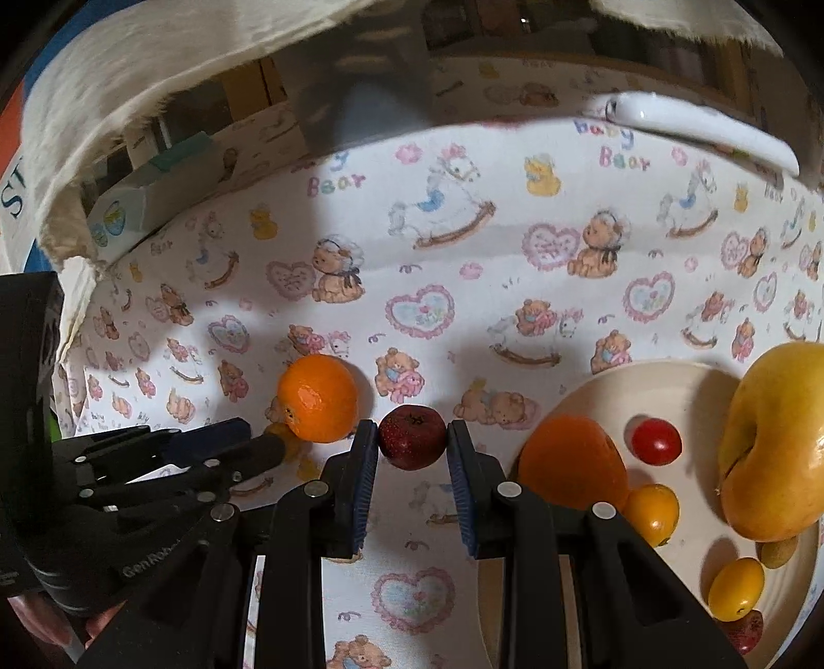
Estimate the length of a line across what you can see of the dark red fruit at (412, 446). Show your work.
Real size ≈ 2.7 cm
Endpoints: (412, 404), (412, 471)
Apparent size = 471 - 404 = 67 px
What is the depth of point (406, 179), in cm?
12.1
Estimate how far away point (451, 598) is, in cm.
10.2
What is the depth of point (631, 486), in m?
0.112
